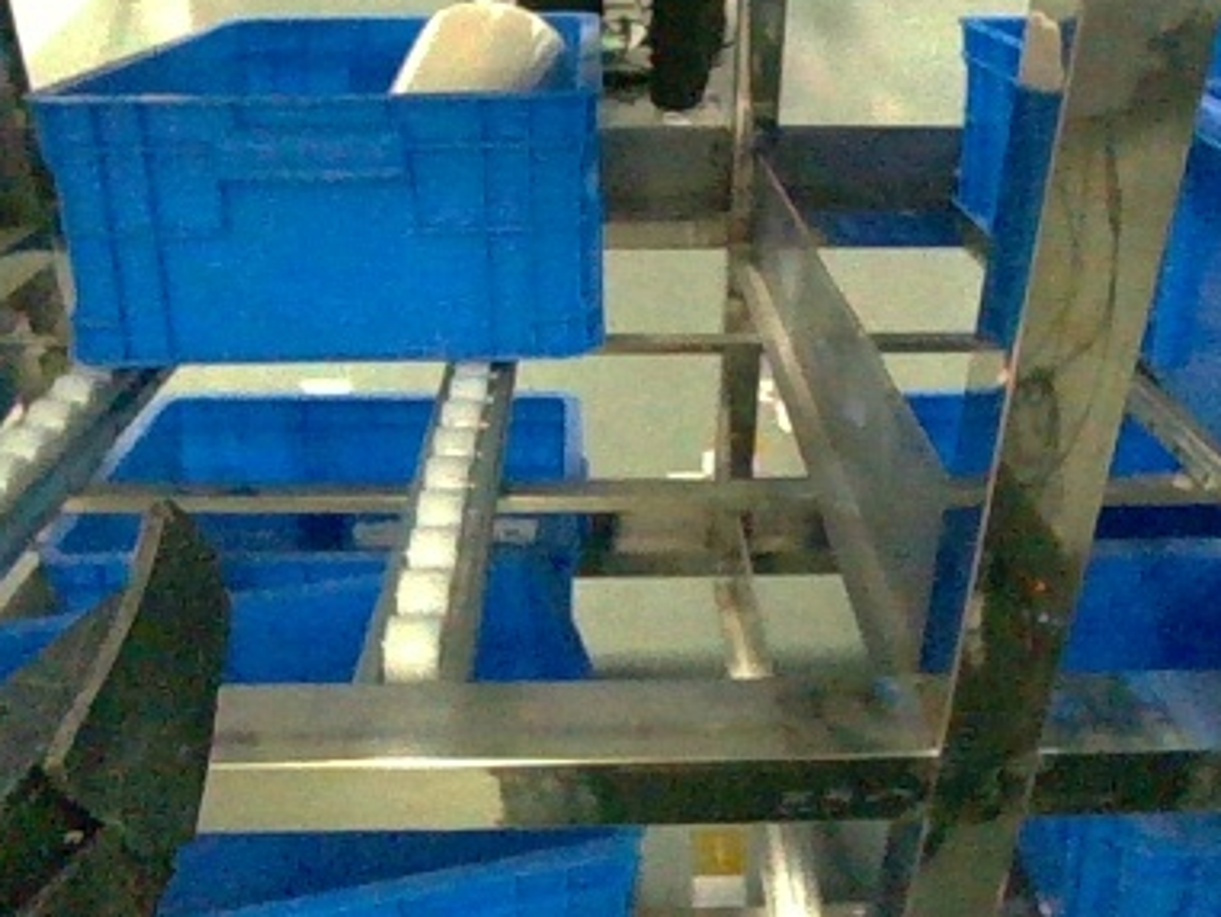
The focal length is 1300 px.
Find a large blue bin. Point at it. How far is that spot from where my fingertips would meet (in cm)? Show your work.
Where the fingertips would meet: pixel (776, 580), depth: about 10.0 cm
Large blue bin: pixel (264, 210), depth: about 73.7 cm
Ahead = object depth - fingertip depth = 73.7 - 10.0 = 63.7 cm
Right of the fingertips: about -23.7 cm
Down from the fingertips: about -6.7 cm
Total distance = sqrt(ahead^2 + right^2 + down^2) = sqrt(63.7^2 + (-23.7)^2 + (-6.7)^2) = 68.3 cm
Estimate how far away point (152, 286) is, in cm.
75.0
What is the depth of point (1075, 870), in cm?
79.4
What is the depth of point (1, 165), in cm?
110.1
